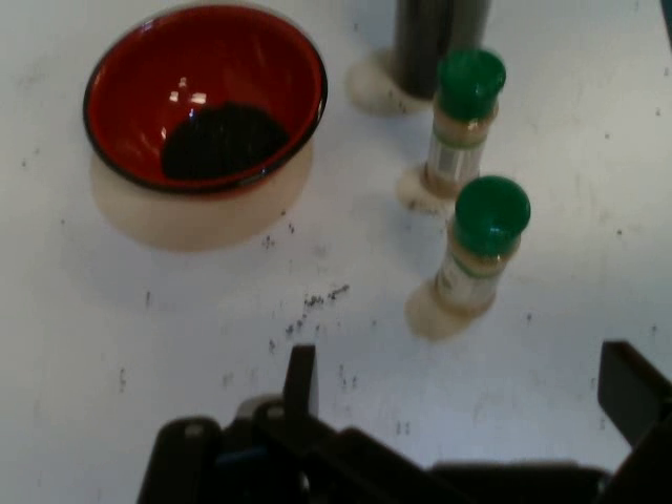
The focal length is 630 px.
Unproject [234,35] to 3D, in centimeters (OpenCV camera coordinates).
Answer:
(-7.2, -15.4, 45.2)

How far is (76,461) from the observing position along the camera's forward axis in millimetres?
362

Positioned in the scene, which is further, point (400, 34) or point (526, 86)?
point (526, 86)

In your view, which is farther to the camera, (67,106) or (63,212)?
(67,106)

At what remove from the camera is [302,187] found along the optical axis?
445 millimetres

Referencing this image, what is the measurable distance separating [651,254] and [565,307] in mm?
69

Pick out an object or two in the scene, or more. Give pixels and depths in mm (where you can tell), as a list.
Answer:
- tall clear jar (436, 41)
- red bowl (204, 105): 470 mm

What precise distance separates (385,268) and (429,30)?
0.159 m

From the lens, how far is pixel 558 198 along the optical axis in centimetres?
43.1

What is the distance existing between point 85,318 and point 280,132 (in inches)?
7.17

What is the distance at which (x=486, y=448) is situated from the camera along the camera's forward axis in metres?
0.356

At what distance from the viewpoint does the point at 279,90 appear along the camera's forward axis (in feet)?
1.506

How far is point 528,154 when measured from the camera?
17.67 inches

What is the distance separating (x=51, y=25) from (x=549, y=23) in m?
0.402

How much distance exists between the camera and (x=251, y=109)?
18.44 inches

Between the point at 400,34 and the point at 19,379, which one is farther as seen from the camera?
the point at 400,34

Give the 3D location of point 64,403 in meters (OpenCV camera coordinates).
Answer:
(-0.160, 0.089, 0.378)

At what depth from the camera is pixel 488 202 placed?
31.3 centimetres
